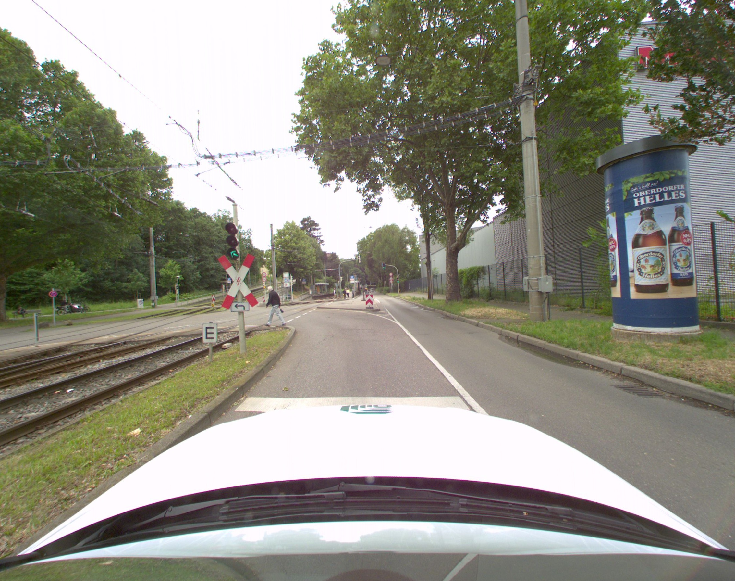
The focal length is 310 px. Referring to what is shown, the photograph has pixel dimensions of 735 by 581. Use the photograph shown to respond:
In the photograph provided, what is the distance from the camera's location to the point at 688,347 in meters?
5.92

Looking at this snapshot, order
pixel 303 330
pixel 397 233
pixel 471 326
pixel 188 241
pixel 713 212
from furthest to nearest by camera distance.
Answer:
pixel 397 233, pixel 188 241, pixel 471 326, pixel 303 330, pixel 713 212

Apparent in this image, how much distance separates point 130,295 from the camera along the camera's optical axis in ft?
170

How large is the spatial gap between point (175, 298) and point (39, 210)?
1289 inches

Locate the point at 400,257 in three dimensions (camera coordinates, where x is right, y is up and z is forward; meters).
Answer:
(6.99, 7.04, 68.37)

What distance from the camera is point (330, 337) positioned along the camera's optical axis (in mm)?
9861

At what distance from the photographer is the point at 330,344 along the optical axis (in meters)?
8.69

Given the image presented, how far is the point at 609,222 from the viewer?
7.20 metres

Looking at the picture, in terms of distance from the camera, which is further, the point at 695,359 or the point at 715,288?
the point at 715,288

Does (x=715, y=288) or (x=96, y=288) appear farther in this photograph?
(x=96, y=288)

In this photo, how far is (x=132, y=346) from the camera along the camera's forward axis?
10.4m

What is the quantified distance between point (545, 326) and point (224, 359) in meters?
8.52

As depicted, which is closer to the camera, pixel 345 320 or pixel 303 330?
pixel 303 330

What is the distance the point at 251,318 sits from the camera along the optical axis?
62.6ft

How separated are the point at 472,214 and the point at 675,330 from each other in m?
11.6

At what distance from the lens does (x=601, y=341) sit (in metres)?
6.90

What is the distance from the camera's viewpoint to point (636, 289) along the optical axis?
675cm

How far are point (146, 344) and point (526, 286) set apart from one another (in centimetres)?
1354

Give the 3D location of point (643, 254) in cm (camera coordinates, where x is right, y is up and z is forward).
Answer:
(571, 73, 662)

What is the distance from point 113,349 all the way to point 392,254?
59.1 meters

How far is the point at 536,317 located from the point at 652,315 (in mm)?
3914

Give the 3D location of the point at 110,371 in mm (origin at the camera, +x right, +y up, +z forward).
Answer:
(-5904, -1833, 7127)

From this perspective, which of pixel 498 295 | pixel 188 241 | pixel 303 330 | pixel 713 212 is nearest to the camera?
pixel 713 212
